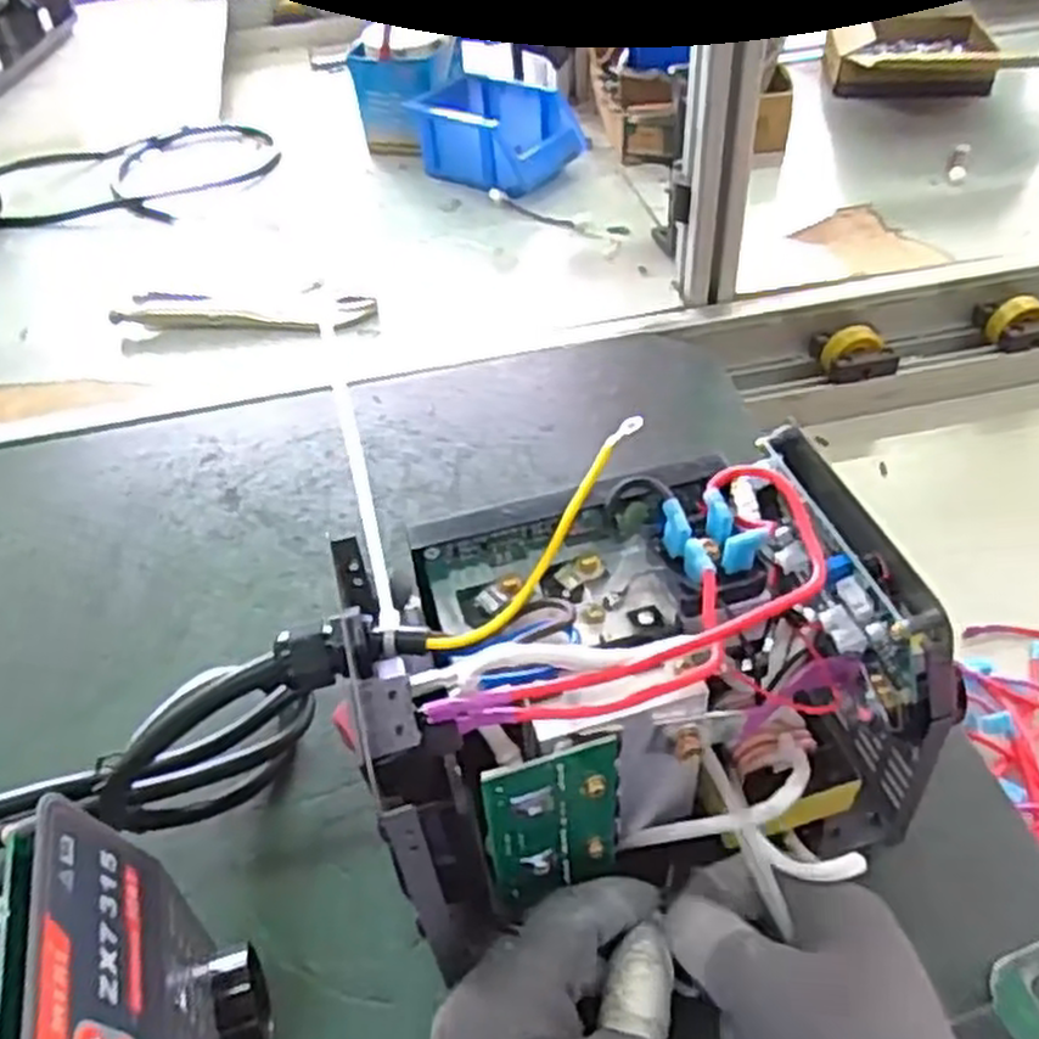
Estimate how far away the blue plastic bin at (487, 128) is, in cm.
91.5
